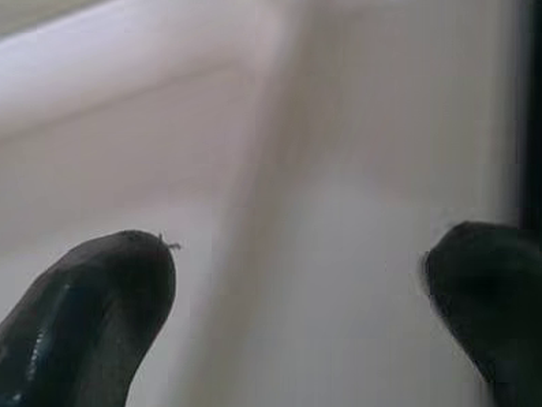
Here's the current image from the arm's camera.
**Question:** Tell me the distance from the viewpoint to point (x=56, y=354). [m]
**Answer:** 0.060 m

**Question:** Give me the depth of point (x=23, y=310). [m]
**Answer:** 0.067 m

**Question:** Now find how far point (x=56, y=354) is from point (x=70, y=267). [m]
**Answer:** 0.018 m

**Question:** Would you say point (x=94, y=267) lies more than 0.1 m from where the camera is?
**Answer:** no

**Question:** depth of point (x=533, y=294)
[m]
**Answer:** 0.074 m

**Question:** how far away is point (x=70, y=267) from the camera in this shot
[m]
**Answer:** 0.076 m

